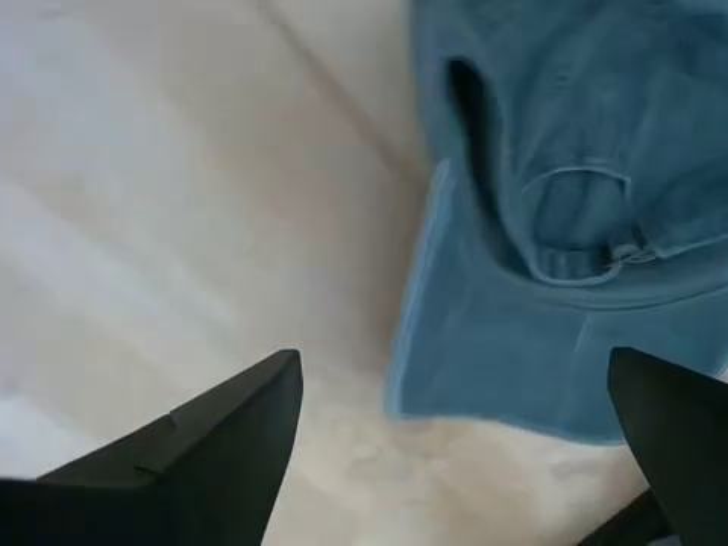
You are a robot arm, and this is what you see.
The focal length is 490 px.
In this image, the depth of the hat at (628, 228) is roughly 22 centimetres.
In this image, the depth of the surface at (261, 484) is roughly 9 centimetres.
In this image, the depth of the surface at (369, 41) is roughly 19 centimetres.
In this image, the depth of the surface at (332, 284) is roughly 23 centimetres.
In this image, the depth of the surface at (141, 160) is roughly 20 centimetres.
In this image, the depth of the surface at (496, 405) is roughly 25 centimetres.
